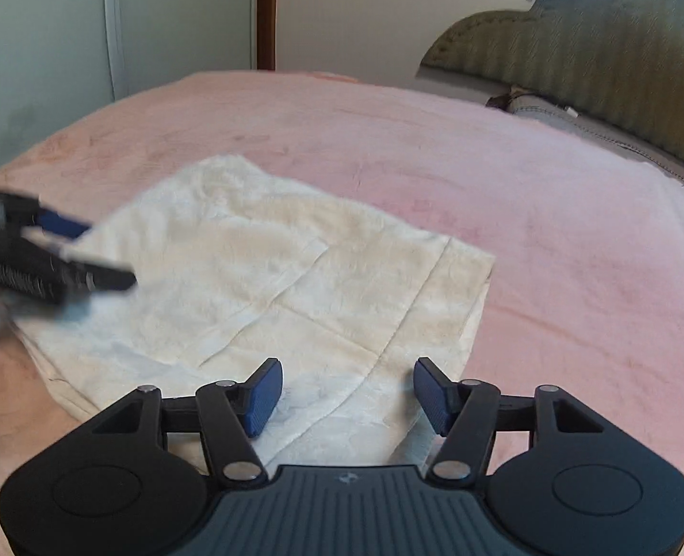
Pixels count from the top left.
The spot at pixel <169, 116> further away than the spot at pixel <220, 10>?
No.

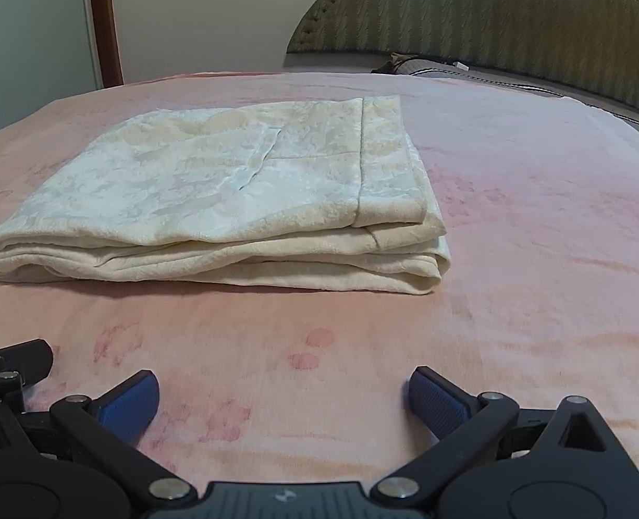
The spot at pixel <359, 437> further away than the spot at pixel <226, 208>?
No.

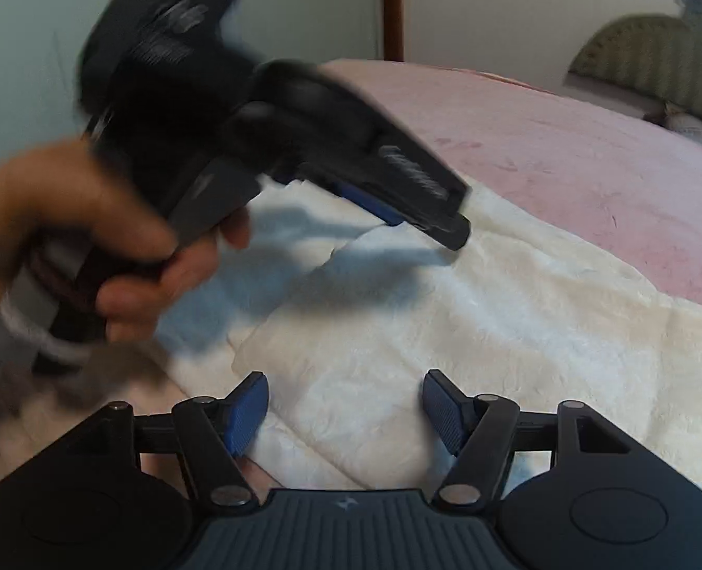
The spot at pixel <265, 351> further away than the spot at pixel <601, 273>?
No.

